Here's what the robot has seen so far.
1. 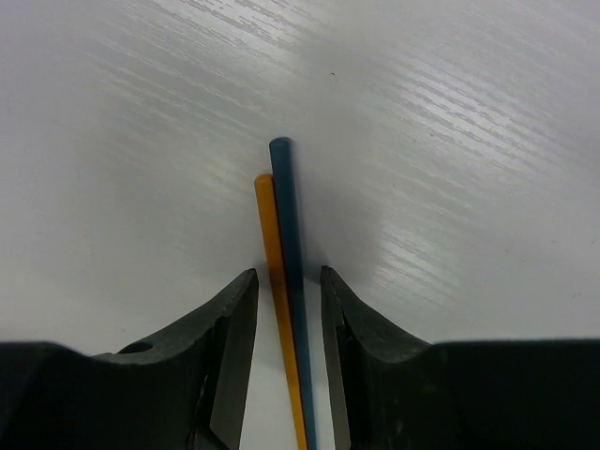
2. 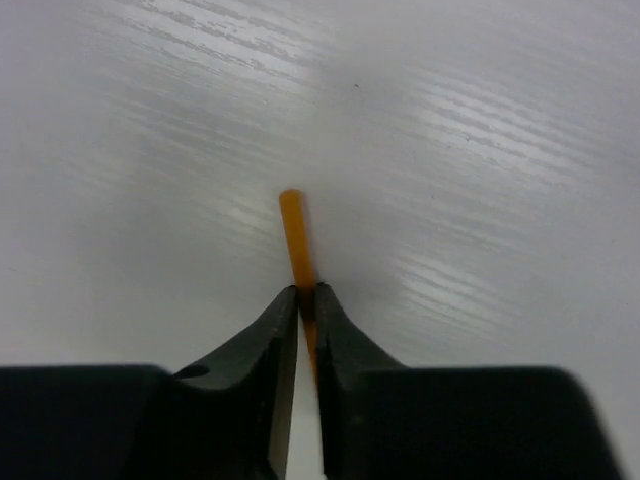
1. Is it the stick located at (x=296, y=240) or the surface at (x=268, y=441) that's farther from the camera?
stick located at (x=296, y=240)
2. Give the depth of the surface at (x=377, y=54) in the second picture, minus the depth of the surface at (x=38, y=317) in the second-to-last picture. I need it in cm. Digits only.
-5.5
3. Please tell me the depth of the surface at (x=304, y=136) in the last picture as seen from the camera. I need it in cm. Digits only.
12.9
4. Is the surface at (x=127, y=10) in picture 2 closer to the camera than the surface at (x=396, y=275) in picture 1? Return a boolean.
true
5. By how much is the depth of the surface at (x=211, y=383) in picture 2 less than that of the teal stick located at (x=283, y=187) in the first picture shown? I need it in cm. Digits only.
6.9
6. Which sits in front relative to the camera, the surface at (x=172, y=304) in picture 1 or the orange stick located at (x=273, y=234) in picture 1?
orange stick located at (x=273, y=234) in picture 1
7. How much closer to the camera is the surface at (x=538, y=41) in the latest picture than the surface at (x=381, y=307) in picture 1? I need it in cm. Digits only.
4.2
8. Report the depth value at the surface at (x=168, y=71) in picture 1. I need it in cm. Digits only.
12.2
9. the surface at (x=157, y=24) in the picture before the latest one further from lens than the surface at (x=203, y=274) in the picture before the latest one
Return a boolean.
false
